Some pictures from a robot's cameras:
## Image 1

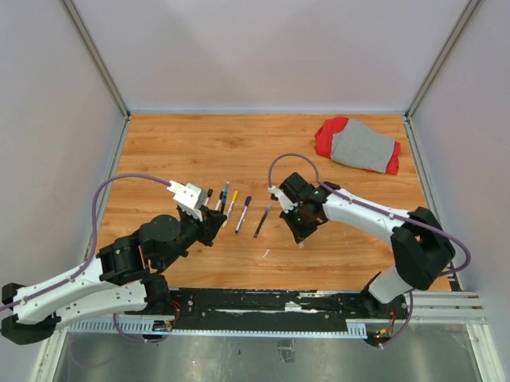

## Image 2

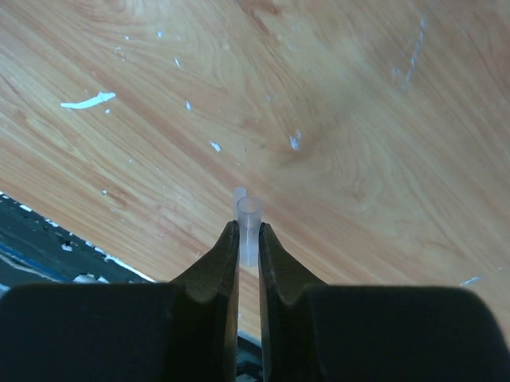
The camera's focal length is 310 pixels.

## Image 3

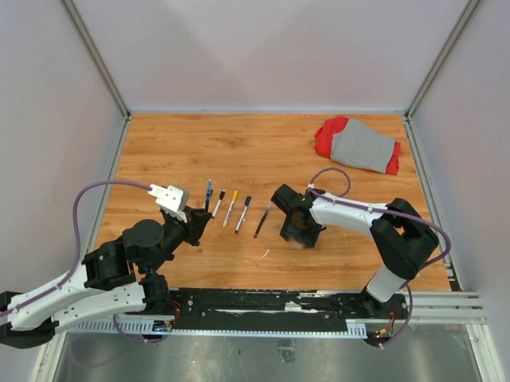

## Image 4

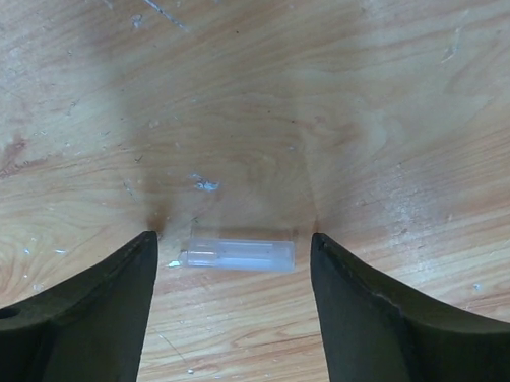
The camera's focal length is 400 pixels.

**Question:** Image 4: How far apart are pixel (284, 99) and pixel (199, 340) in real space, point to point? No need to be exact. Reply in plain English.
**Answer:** Close to 133 millimetres.

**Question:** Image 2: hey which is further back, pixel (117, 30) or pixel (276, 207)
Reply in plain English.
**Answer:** I'd go with pixel (276, 207).

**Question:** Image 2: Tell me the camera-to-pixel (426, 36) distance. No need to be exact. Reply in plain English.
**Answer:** About 126 millimetres.

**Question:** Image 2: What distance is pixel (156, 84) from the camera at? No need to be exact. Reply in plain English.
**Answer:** Pixel (156, 84) sits about 153 millimetres away.

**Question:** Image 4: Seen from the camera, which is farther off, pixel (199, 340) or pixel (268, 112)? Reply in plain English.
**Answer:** I think pixel (199, 340).

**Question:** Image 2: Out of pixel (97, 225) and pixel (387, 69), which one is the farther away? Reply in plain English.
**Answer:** Pixel (97, 225), by depth.

